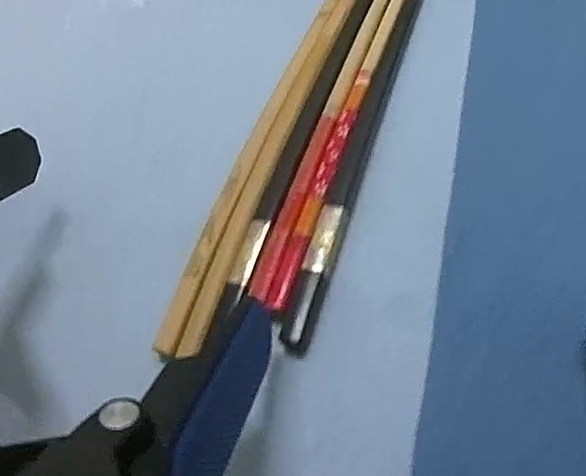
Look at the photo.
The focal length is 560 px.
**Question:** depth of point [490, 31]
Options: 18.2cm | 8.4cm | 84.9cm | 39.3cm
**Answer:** 18.2cm

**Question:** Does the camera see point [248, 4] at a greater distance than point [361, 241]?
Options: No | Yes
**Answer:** Yes

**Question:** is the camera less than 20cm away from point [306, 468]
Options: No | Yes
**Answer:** Yes

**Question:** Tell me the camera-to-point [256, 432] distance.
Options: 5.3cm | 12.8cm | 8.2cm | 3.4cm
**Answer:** 12.8cm

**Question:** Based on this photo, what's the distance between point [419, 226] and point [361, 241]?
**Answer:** 1.6cm

